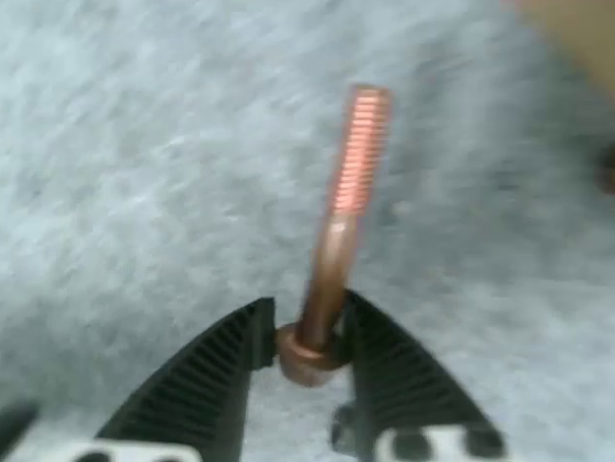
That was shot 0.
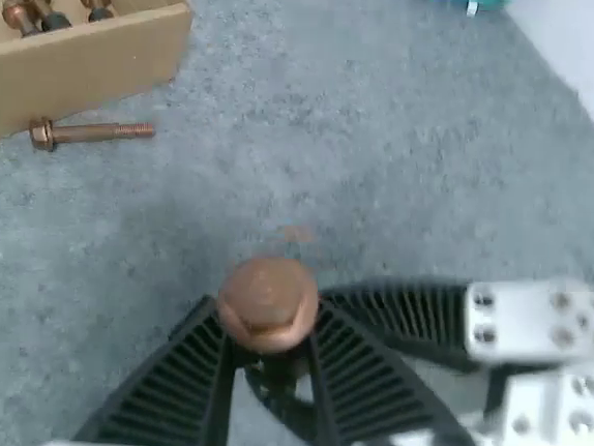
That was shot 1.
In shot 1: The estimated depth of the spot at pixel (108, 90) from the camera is 0.309 meters.
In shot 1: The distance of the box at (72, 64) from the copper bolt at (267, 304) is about 0.229 meters.
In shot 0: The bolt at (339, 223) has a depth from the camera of 0.096 meters.
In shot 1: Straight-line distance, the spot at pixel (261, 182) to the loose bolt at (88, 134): 0.117 meters.
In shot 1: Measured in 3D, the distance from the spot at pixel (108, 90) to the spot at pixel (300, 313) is 0.260 meters.
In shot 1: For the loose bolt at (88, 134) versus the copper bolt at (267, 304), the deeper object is the loose bolt.
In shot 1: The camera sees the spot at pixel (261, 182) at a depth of 0.341 meters.
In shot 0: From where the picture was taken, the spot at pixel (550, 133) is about 0.152 meters away.
